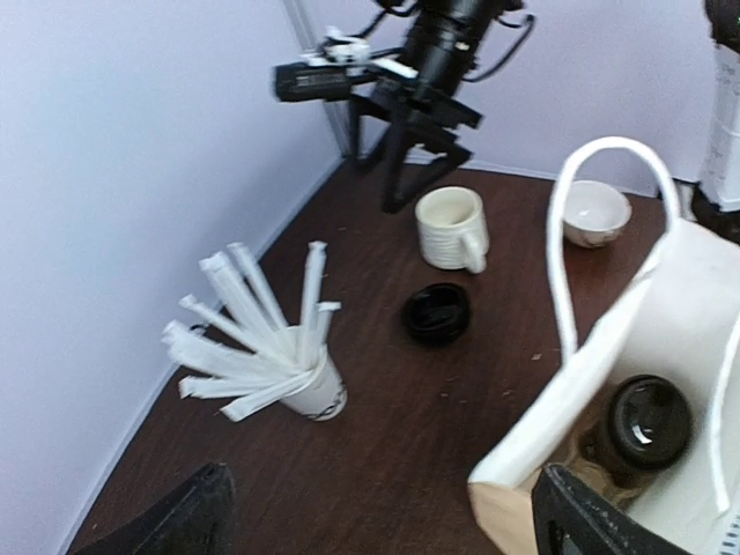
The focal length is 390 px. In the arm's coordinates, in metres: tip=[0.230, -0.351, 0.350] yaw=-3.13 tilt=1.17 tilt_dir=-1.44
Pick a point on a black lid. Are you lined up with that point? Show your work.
Black lid: pixel (651, 424)
Going straight down, the gripper lands at: (467, 549)
Offset right in the picture: about 0.172 m
Offset up in the picture: about 0.066 m
Picture right, in the arm's axes = (cos(yaw), sin(yaw)) = (cos(-3.13), sin(-3.13)) = (-1.000, -0.012)
Picture up, in the arm's axes = (-sin(yaw), cos(yaw)) = (0.012, -1.000)
Move = offset right * picture right + offset up * picture up = 0.172 * (-1.000, -0.012) + 0.066 * (0.012, -1.000) = (-0.171, -0.068) m
Goal = tip + move = (0.230, -0.351) + (-0.171, -0.068) = (0.059, -0.419) m
Distance to move = sqrt((-0.171)^2 + (-0.068)^2) = 0.184 m
Lined up (within 0.02 m)? 0.184 >= 0.02, so no
